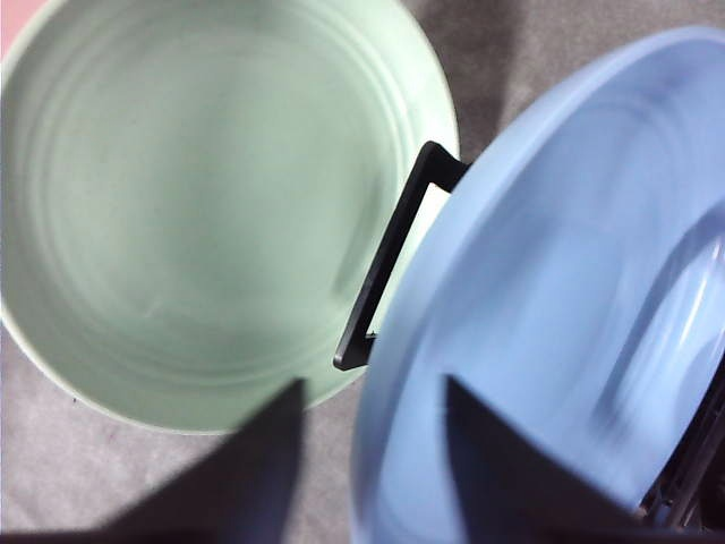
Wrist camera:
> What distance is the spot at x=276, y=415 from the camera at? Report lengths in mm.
100
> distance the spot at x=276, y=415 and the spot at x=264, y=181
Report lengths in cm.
14.2
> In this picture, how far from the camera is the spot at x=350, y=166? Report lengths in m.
0.247
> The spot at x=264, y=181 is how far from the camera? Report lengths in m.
0.222
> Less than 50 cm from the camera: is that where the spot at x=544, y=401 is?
yes
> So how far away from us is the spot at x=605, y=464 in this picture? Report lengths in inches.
8.4
